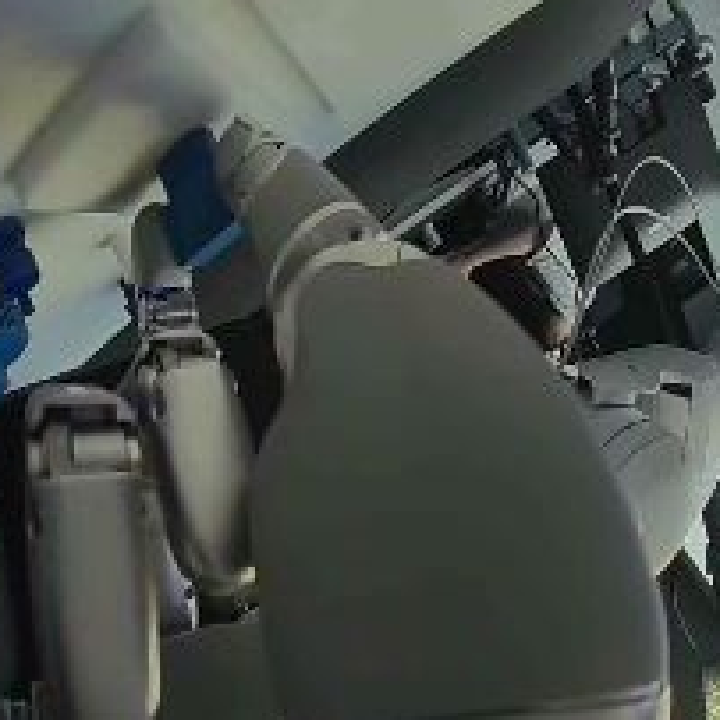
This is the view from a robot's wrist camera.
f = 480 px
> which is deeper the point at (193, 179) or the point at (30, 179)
The point at (193, 179)
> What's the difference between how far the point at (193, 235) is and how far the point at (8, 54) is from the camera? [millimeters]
61 mm
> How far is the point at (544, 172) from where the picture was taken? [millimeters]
1306 mm
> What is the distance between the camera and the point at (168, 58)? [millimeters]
87 mm
